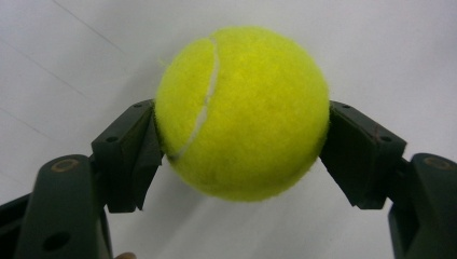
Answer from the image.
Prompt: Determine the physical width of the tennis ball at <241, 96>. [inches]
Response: roughly 2.3 in

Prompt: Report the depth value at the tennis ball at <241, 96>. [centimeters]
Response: roughly 6.4 cm

